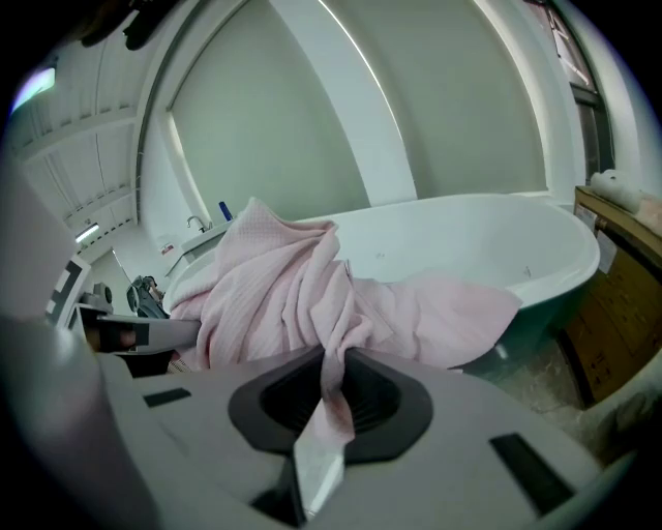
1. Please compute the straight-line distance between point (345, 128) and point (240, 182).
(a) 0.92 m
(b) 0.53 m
a
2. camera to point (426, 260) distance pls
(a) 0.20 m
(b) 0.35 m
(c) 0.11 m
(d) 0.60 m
d
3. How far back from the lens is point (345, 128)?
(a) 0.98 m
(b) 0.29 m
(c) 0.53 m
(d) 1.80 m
c
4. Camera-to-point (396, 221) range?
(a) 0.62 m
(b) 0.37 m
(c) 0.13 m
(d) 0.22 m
a
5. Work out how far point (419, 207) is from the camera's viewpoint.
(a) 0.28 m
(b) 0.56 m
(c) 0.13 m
b
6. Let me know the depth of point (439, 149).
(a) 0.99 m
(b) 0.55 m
b
